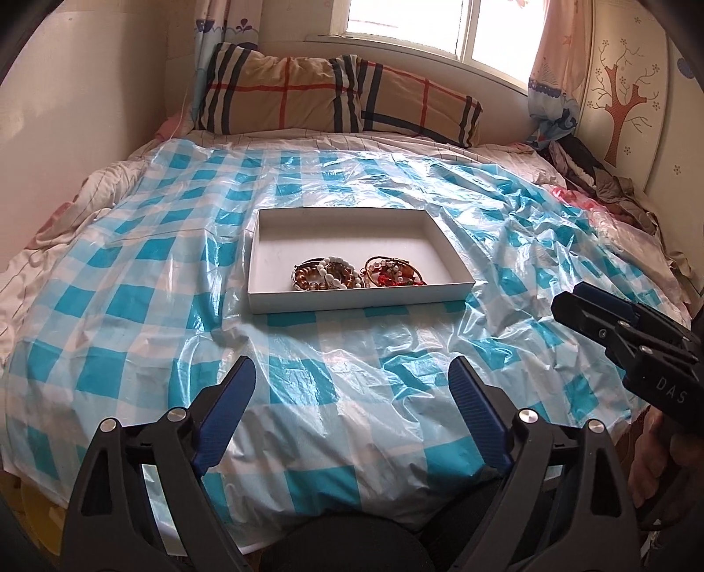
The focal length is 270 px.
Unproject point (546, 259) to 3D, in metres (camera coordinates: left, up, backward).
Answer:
(-0.399, 0.056, -0.445)

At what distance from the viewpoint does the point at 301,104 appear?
2.686 feet

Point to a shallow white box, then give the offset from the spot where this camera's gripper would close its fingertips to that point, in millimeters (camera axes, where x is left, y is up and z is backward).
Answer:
(264, 247), offset (127, 94, -259)

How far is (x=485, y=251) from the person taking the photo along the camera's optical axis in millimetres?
398

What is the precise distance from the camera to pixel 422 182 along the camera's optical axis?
657mm

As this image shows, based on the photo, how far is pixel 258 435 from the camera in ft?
0.59

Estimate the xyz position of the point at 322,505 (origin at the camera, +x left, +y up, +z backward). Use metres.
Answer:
(0.021, -0.164, -0.154)

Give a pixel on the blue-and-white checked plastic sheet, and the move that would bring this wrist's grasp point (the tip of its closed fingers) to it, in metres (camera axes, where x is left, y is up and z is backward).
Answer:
[176,264], offset (0.243, 0.066, -0.194)

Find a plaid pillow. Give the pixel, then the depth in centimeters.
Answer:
[335, 95], 83.2 centimeters

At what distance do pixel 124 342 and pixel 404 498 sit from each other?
307mm

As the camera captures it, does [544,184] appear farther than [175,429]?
Yes

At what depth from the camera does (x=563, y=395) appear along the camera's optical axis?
23.3cm

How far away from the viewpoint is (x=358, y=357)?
27.2 cm

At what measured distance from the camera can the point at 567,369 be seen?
255 millimetres

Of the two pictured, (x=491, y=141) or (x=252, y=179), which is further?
(x=491, y=141)

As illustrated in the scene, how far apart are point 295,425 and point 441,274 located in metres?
0.30

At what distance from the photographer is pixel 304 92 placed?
800mm

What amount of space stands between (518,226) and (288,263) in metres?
0.49

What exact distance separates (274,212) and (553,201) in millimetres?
730

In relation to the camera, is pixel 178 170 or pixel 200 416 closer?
pixel 200 416
